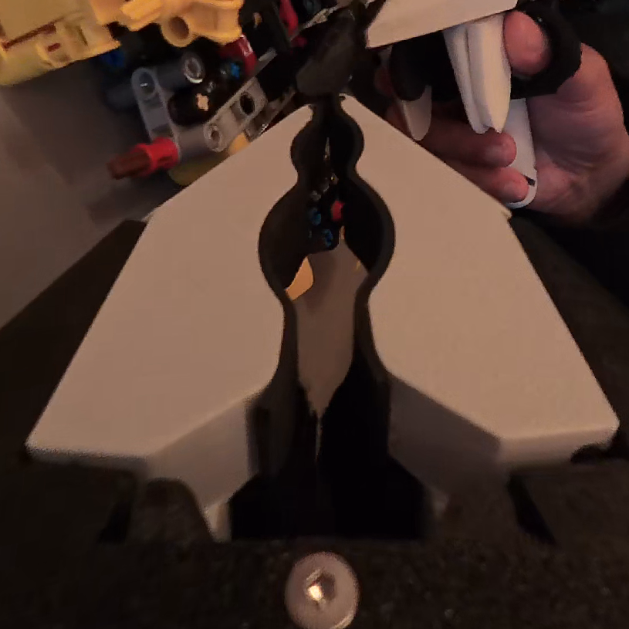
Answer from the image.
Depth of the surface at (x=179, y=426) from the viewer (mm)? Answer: Approx. 71 mm.
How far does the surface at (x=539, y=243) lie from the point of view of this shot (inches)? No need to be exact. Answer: Approx. 4 in.
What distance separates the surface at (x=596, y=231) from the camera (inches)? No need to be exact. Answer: Approx. 13 in.
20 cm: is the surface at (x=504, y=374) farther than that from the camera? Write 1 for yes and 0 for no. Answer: 0
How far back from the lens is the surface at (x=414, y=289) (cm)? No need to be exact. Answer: Approx. 9 cm.
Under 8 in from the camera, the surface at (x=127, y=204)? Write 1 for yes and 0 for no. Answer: 1
